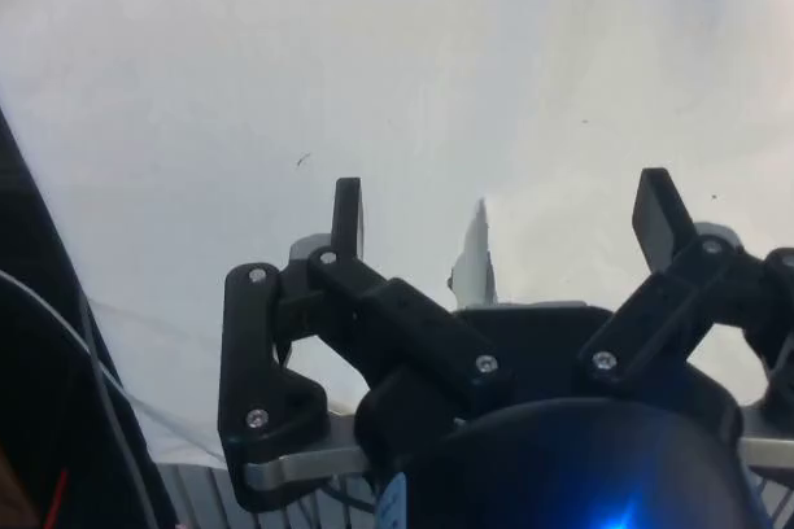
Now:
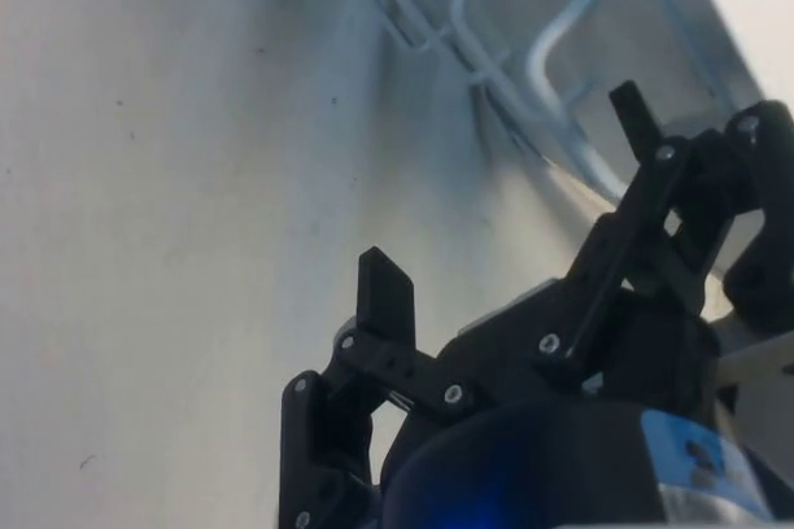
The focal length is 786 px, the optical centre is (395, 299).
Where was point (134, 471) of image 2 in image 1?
[342, 174]
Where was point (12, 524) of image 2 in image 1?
[240, 207]
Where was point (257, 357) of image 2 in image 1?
[461, 74]
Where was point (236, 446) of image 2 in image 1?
[434, 164]
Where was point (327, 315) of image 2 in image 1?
[537, 34]
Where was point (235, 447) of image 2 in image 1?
[433, 165]
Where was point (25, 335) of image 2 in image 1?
[251, 28]
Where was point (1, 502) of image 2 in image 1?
[232, 186]
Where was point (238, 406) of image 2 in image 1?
[438, 123]
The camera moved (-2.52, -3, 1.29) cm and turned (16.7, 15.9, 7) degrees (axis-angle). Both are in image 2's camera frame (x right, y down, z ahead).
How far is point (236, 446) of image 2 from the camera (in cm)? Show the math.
In image 1: (434, 164)
Lens distortion: small
With the camera's turn undone = (434, 164) rotated by (-16.7, -15.9, -7) degrees = (209, 405)
Disparity in y = 405 - 446 = -41 px
Pixels from centre = 405 - 299 = 106 px
Depth = (focal length * move down - pixels from centre * move ahead) / disparity = (786 * (-3) - 106 * 1.29) / (-41) = (-2358 - 136.74) / (-41) = -2494.74 / (-41) = 60.8 cm
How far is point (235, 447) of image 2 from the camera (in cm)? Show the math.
In image 1: (433, 165)
Lens distortion: small
With the camera's turn undone = (433, 165) rotated by (-16.7, -15.9, -7) degrees = (208, 406)
Disparity in y = 406 - 447 = -41 px
Pixels from centre = 406 - 299 = 107 px
Depth = (focal length * move down - pixels from centre * move ahead) / disparity = (786 * (-3) - 107 * 1.29) / (-41) = (-2358 - 138.03) / (-41) = -2496.03 / (-41) = 60.9 cm
